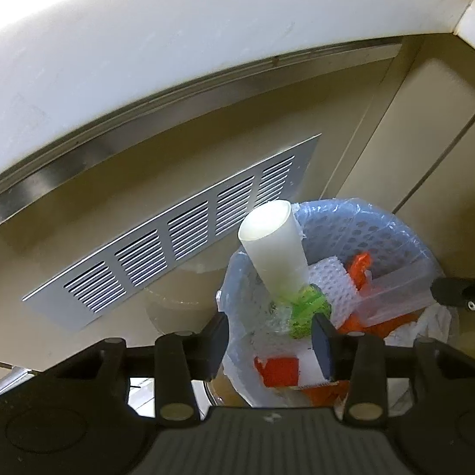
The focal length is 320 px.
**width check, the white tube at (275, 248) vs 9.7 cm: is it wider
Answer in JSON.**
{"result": false}

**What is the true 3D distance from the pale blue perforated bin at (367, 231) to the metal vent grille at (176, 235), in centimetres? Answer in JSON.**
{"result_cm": 22}

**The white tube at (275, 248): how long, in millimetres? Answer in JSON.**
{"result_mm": 91}

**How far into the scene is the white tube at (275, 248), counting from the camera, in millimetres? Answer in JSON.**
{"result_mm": 268}

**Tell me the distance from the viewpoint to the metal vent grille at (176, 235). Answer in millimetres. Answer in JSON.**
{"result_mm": 232}

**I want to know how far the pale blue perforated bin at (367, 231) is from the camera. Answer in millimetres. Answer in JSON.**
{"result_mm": 355}

